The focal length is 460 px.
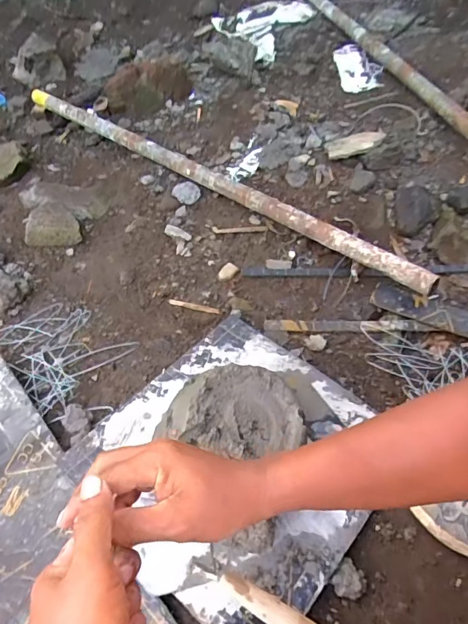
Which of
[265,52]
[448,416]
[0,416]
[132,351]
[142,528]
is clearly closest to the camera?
[142,528]

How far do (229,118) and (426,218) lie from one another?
0.690 metres

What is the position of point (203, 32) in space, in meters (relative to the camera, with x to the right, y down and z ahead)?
(-0.122, -1.106, 1.805)

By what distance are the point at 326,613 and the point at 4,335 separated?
2.608 ft

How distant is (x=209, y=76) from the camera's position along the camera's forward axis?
1.617 m

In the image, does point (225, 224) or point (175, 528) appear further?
point (225, 224)

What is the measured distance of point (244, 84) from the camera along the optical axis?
155.7cm

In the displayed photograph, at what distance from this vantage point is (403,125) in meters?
1.430

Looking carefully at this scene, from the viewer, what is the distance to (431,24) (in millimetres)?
2010

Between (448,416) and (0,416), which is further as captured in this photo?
(0,416)

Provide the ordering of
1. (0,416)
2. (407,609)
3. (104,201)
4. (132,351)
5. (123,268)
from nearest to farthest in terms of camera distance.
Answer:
1. (407,609)
2. (0,416)
3. (132,351)
4. (123,268)
5. (104,201)

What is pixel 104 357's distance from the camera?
3.064 ft

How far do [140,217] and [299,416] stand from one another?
728 mm

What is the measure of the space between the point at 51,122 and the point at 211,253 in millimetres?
929

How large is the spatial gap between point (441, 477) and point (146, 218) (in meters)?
0.994

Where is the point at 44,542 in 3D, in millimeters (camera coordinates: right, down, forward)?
(-287, 349, 691)

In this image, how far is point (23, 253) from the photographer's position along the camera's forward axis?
3.590ft

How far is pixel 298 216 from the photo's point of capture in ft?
3.583

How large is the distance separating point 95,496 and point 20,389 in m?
0.628

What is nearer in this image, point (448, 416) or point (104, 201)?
point (448, 416)

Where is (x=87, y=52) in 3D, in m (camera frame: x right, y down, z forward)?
(-0.580, -1.024, 1.806)

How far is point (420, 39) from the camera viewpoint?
1.928m

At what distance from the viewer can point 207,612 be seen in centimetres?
61.5
